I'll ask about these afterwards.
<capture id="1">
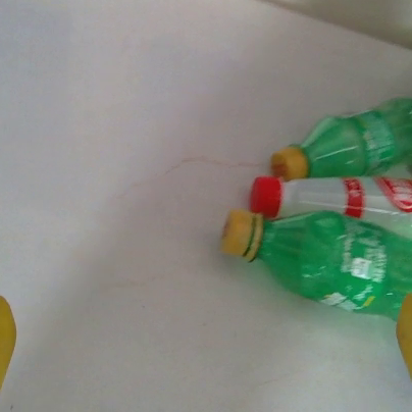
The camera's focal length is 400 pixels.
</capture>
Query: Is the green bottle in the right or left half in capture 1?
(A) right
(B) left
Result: A
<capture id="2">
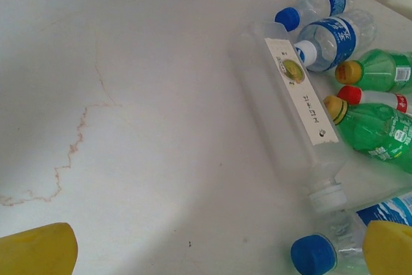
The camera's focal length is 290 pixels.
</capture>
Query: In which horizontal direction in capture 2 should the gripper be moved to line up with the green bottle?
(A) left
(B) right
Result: B
